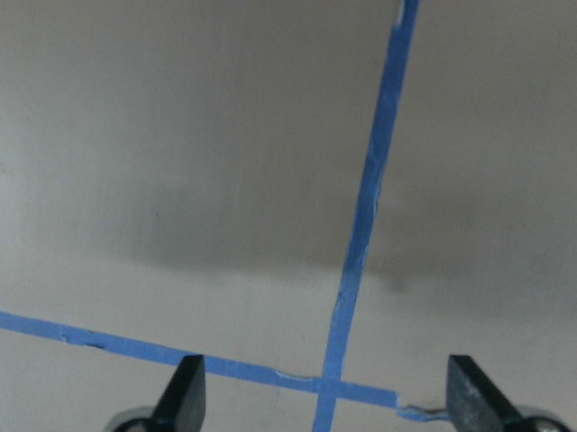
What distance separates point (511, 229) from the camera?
0.204 metres

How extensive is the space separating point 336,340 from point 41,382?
6.86 inches

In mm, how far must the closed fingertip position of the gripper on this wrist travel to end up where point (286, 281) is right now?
66

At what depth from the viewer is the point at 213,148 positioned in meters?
0.213

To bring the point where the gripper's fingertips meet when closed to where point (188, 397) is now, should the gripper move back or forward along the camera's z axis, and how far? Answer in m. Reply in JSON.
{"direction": "back", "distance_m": 0.035}

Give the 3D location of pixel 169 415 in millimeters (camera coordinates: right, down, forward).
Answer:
(-33, 54, 111)

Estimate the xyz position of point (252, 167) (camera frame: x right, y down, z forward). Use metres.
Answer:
(-0.020, -0.024, 0.213)

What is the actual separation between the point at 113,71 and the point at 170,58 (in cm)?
3.1

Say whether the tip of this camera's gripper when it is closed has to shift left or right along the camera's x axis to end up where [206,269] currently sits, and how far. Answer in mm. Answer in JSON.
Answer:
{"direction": "left", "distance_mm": 58}

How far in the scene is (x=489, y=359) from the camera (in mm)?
215

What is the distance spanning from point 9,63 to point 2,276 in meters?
0.116

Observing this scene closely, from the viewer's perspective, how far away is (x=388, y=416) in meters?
0.225

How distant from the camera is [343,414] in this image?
22.6 centimetres

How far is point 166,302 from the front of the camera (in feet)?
0.752

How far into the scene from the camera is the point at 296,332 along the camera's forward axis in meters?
0.224

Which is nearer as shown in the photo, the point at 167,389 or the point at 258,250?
the point at 167,389

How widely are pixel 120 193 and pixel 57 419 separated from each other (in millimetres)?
145

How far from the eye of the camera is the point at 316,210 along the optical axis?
0.698 ft

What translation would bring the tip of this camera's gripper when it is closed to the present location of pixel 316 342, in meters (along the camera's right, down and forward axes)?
(0.001, 0.009, 0.061)

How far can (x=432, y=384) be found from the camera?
22.0 cm

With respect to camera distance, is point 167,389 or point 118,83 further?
point 118,83

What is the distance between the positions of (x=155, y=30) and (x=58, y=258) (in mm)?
133

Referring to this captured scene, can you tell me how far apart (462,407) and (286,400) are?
0.118 meters

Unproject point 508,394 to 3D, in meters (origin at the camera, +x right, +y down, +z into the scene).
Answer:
(0.115, 0.096, 0.222)

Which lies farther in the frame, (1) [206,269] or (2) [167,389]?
(1) [206,269]
